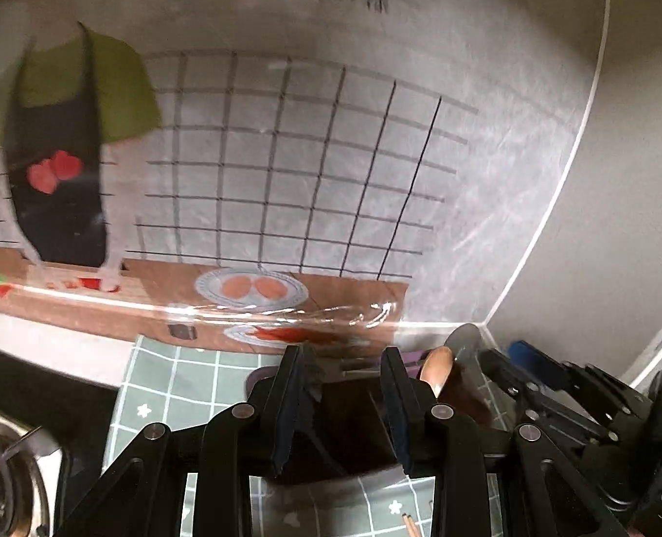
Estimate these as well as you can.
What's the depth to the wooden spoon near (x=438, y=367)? 232 mm
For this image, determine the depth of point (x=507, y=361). 160 mm
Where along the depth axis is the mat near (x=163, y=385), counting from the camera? 269 mm
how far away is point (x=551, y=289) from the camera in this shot 273 mm
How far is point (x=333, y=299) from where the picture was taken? 319 mm
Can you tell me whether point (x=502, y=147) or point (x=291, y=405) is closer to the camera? point (x=291, y=405)
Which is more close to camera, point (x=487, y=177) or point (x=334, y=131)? point (x=334, y=131)
